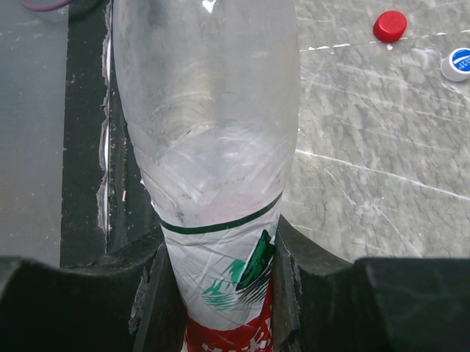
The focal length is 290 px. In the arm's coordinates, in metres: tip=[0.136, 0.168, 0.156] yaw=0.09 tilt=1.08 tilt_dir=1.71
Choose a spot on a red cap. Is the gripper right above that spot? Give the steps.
Red cap: at (391, 25)
Going straight down, the gripper lands at: (229, 210)
Error right in the image ~ 0.152 m
Error up in the image ~ 0.205 m
Image right, in the arm's axes = (cos(yaw), sin(yaw)) = (cos(0.09), sin(0.09)) = (0.996, 0.090)
Image up, in the arm's axes = (-sin(yaw), cos(yaw)) = (-0.090, 0.996)
Move = error right * image right + error up * image up = 0.152 * (0.996, 0.090) + 0.205 * (-0.090, 0.996) = (0.133, 0.218) m
Goal = tip + move = (0.136, 0.168) + (0.133, 0.218) = (0.269, 0.386) m
Length of the move = sqrt(0.133**2 + 0.218**2) = 0.255 m
Lined up (within 0.02 m)? 0.255 >= 0.02, so no
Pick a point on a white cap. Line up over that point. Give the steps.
White cap: at (456, 65)
Going straight down, the gripper lands at: (229, 210)
Error right in the image ~ 0.210 m
Error up in the image ~ 0.154 m
Image right, in the arm's axes = (cos(yaw), sin(yaw)) = (cos(0.09), sin(0.09)) = (0.996, 0.090)
Image up, in the arm's axes = (-sin(yaw), cos(yaw)) = (-0.090, 0.996)
Move = error right * image right + error up * image up = 0.210 * (0.996, 0.090) + 0.154 * (-0.090, 0.996) = (0.195, 0.172) m
Goal = tip + move = (0.136, 0.168) + (0.195, 0.172) = (0.331, 0.340) m
Length of the move = sqrt(0.195**2 + 0.172**2) = 0.260 m
Lined up before the move (within 0.02 m)? 0.260 >= 0.02, so no
